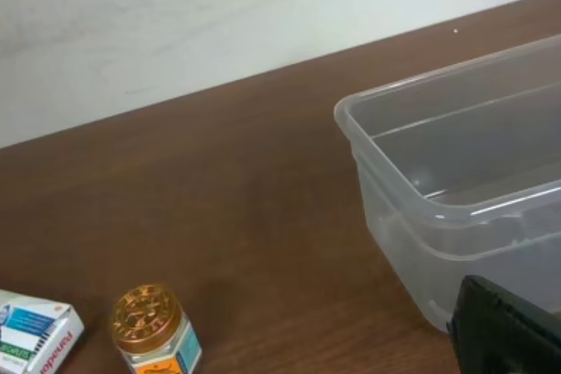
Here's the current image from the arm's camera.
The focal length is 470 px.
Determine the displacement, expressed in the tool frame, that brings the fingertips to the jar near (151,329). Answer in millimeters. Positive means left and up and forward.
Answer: 41, -131, 110
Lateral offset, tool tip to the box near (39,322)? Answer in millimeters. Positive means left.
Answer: 122
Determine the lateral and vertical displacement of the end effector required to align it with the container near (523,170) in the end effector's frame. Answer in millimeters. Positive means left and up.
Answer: -223, -107
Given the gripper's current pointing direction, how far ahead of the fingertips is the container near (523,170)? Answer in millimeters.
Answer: 237
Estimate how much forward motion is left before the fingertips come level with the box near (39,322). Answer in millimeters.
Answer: 147
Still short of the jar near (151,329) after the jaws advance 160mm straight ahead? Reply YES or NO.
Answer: NO
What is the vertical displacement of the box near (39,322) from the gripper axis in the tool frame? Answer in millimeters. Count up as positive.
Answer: -168
